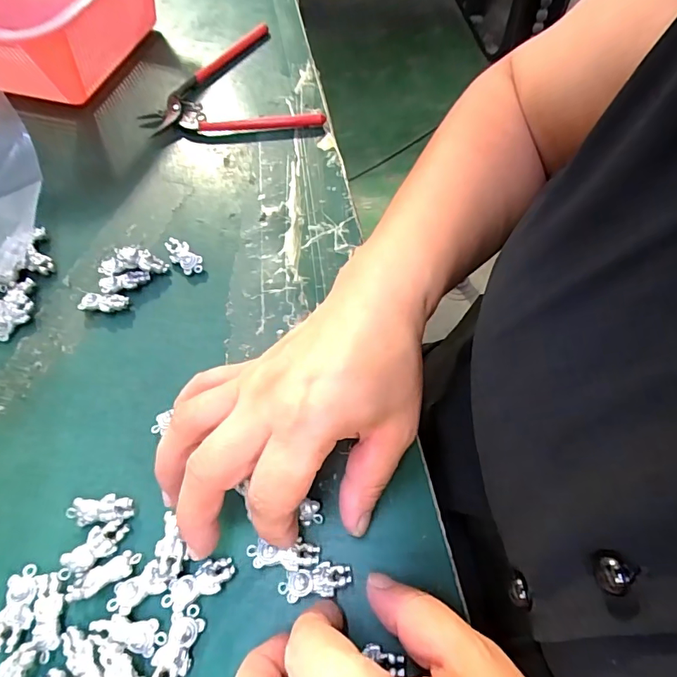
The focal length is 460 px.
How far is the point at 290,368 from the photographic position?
192 mm

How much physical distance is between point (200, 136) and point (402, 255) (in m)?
0.232

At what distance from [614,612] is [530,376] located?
0.242ft

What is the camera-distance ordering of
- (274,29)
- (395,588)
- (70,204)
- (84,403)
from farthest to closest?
(274,29)
(70,204)
(84,403)
(395,588)

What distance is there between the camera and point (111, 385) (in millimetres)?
267

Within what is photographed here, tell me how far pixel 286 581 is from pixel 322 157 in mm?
291

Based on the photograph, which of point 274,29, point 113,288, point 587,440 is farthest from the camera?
point 274,29

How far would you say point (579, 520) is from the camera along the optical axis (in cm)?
13.6

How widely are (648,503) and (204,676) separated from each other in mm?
188

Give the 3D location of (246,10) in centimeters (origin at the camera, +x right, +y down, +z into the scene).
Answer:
(-9.4, -33.4, 46.7)

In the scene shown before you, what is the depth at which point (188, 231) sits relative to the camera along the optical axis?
0.317 meters

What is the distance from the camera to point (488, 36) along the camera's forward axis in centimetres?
177.1

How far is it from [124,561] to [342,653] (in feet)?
0.387

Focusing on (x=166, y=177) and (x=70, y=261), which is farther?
(x=166, y=177)

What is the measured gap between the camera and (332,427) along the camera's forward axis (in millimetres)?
181

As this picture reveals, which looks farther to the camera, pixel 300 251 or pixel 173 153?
pixel 173 153

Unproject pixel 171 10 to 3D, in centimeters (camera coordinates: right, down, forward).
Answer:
(-16.5, -32.5, 45.3)

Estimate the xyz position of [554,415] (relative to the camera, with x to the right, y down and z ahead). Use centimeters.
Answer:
(7.3, 2.6, 15.5)

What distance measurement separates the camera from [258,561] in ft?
0.696

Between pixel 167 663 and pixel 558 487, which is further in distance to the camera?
pixel 167 663

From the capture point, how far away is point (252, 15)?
0.461 metres

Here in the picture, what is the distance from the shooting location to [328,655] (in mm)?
153

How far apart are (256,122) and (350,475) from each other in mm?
289
